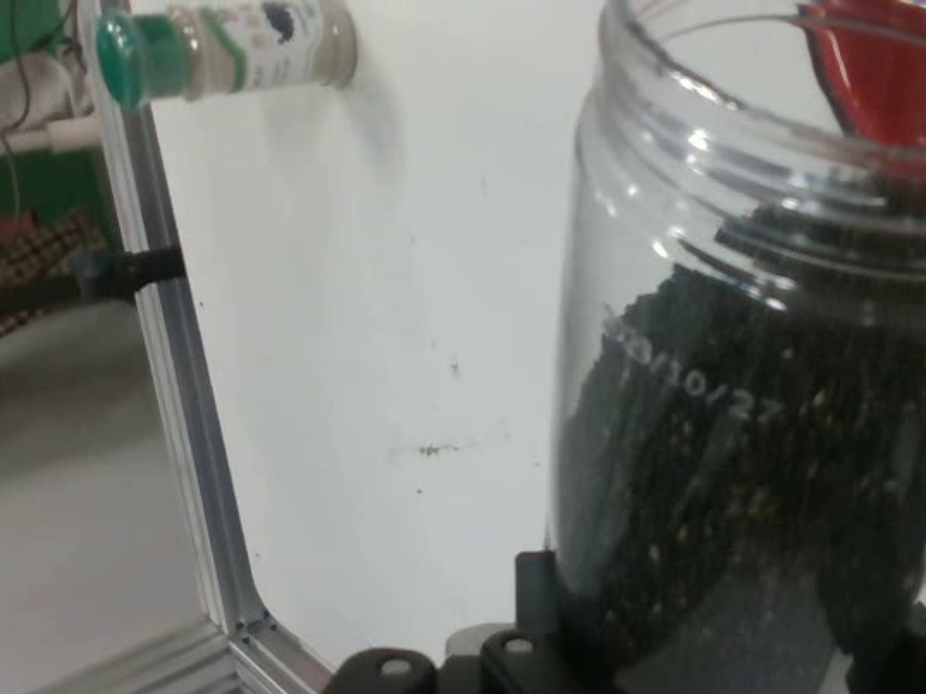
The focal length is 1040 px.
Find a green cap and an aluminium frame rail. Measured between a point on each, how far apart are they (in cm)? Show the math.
Green cap: at (145, 59), depth ≈ 41.0 cm
Aluminium frame rail: at (181, 431), depth ≈ 95.6 cm
Offset in the image plane ≈ 22.6 cm
Depth offset = 95.6 - 41.0 = 54.6 cm
Total distance = √(offset in the image plane² + depth offset²) = √(22.6² + 54.6²) = 59.1 cm
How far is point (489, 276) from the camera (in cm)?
44.2
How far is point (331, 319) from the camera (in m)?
0.566
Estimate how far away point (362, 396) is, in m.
0.566
